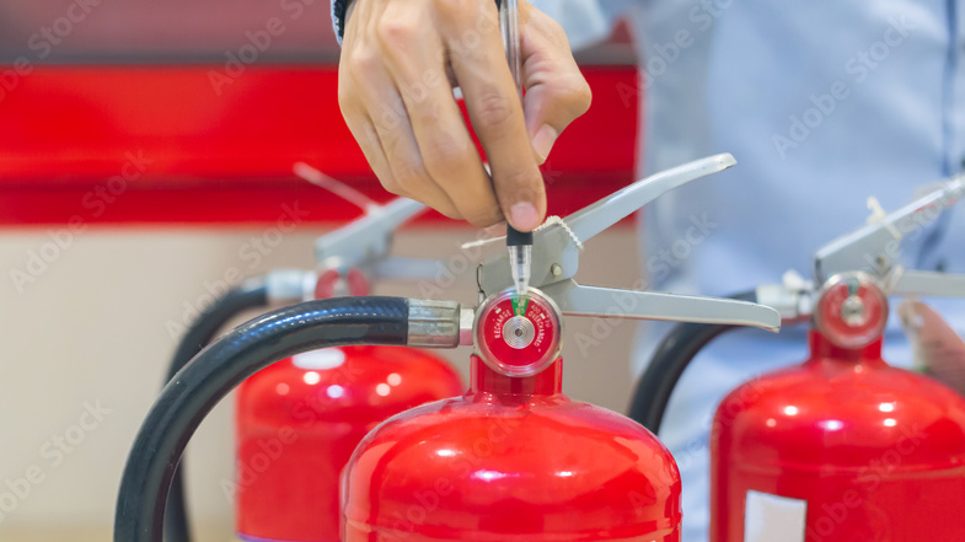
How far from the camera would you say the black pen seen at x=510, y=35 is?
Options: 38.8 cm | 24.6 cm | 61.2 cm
61.2 cm
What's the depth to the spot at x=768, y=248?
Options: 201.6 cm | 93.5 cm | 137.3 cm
93.5 cm
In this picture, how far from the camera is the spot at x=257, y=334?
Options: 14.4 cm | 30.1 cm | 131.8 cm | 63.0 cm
63.0 cm
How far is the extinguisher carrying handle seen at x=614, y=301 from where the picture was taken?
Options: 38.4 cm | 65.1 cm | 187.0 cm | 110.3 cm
65.1 cm
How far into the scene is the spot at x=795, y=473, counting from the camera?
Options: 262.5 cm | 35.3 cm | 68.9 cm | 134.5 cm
68.9 cm
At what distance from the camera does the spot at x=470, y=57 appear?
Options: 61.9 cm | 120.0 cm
61.9 cm
